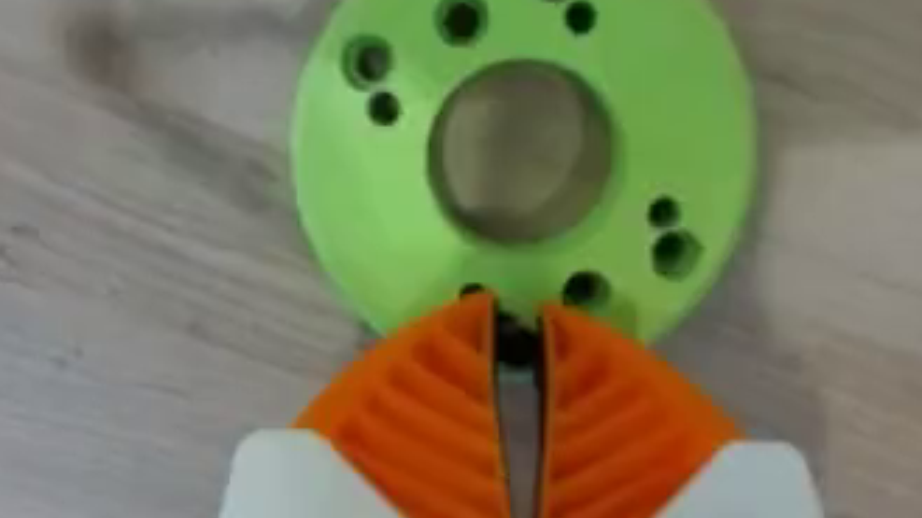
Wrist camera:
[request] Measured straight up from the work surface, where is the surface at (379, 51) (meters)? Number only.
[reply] 0.020
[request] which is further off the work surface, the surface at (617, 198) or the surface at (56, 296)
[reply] surface at (617, 198)
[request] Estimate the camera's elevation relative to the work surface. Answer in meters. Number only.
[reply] 0.223
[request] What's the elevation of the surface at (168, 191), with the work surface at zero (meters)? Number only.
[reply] 0.000
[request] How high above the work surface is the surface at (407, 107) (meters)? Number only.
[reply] 0.025
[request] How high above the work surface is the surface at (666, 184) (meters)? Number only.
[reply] 0.024
